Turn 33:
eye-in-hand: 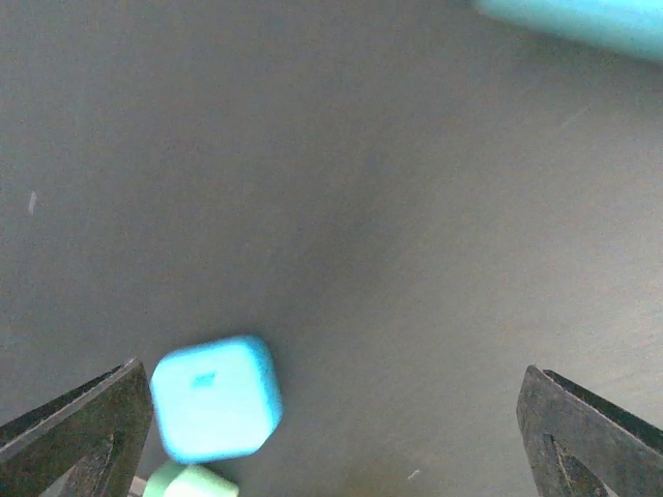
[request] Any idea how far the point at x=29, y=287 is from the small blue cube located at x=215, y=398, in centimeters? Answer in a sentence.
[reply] It comes to 15.7 cm.
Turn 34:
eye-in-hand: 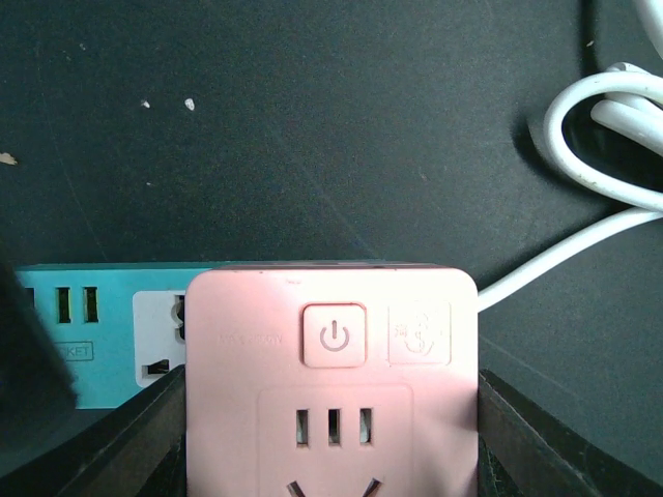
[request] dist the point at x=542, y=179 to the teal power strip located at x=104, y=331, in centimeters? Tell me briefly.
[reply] roughly 17.9 cm
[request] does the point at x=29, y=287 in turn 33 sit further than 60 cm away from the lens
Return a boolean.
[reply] false
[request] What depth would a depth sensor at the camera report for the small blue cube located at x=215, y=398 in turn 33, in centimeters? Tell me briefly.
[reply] About 21.2 cm from the camera.
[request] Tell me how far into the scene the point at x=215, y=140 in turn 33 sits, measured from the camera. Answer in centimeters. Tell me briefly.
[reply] Around 22.8 cm.
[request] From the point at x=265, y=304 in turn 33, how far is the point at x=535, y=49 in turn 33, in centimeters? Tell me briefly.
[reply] Just about 18.3 cm.
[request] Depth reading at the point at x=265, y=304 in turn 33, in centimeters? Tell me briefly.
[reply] Close to 22.3 cm.
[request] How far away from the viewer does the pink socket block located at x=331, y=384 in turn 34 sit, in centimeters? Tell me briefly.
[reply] 8.0 cm from the camera.
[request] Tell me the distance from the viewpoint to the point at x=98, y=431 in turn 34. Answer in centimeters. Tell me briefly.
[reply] Estimated at 6.3 cm.
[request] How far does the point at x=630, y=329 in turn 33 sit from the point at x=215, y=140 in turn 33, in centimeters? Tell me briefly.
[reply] 22.7 cm
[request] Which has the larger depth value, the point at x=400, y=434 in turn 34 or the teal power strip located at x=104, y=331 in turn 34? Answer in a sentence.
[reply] The more distant is the teal power strip located at x=104, y=331 in turn 34.
